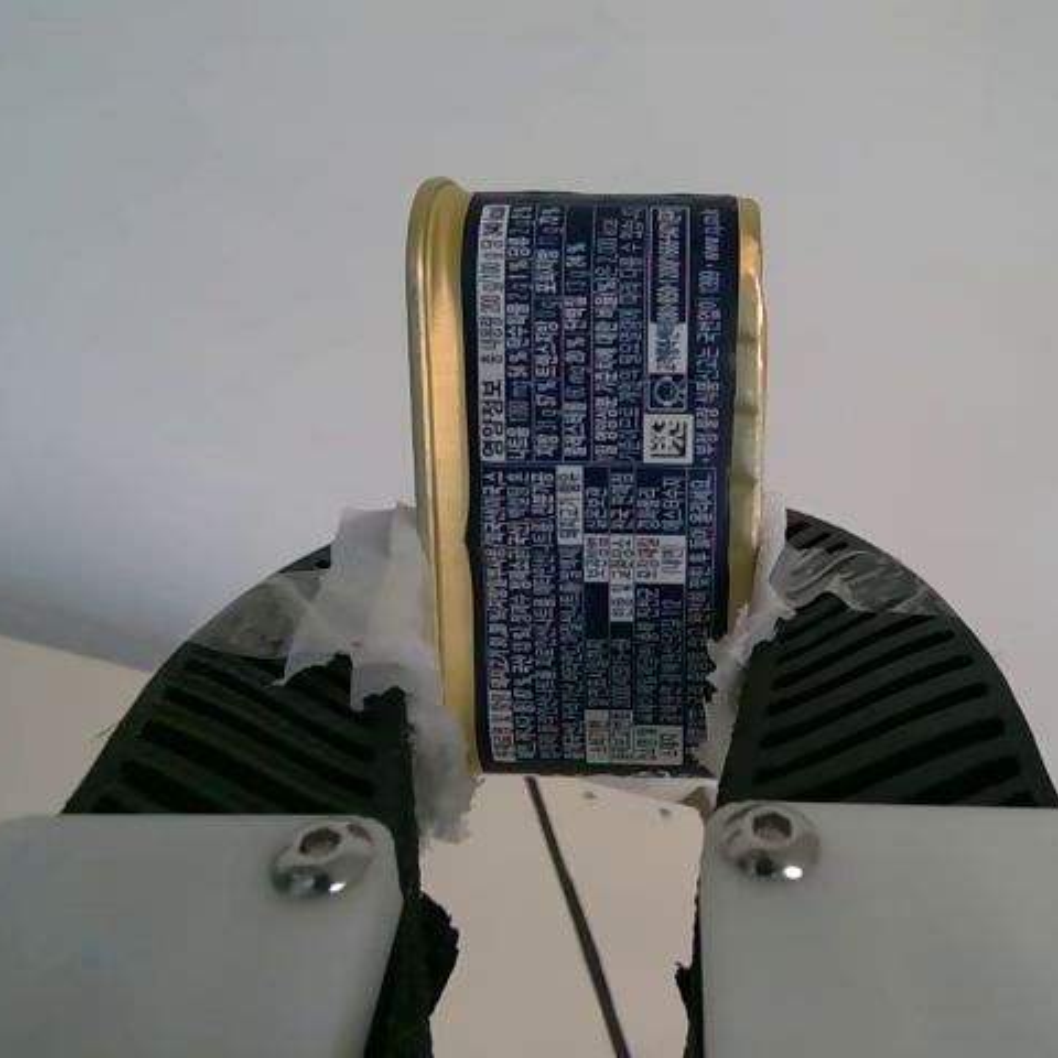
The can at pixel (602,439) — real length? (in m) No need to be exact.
0.08 m
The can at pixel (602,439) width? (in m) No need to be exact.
0.05 m
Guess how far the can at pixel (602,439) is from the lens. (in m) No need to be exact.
0.11 m
